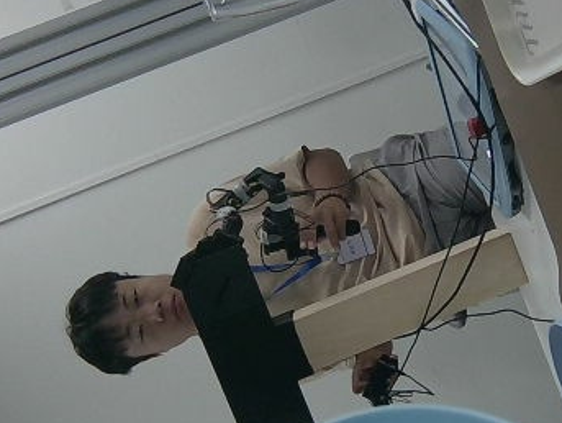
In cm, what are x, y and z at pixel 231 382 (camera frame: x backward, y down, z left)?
(-125.6, 28.1, 8.0)

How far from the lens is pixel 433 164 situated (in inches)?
61.16

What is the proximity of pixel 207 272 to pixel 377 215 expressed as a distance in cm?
49.2

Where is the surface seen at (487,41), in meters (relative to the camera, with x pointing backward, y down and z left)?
(-0.615, -0.139, -0.169)

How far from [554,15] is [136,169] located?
2.226m

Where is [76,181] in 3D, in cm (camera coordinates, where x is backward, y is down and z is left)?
(-259.6, -9.8, 66.6)

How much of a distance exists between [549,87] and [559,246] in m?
0.170

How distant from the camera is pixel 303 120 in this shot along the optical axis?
8.440 ft

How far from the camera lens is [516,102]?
0.600 metres

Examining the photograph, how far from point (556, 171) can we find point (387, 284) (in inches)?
27.55

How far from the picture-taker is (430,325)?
1.288 meters

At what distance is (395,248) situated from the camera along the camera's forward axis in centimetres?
157.6

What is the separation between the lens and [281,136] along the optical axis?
257.5 centimetres

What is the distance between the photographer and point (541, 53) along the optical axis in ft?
1.641

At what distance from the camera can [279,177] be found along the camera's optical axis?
1394 mm

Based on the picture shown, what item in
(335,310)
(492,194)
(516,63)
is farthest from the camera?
(335,310)

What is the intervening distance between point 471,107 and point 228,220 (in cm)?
46.9

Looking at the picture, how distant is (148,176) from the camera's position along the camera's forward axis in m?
2.588

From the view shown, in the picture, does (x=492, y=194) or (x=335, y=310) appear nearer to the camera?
(x=492, y=194)

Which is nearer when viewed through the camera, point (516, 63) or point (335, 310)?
point (516, 63)

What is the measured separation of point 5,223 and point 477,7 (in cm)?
227.2

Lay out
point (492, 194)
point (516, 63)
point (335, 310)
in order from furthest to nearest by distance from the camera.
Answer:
point (335, 310) → point (492, 194) → point (516, 63)
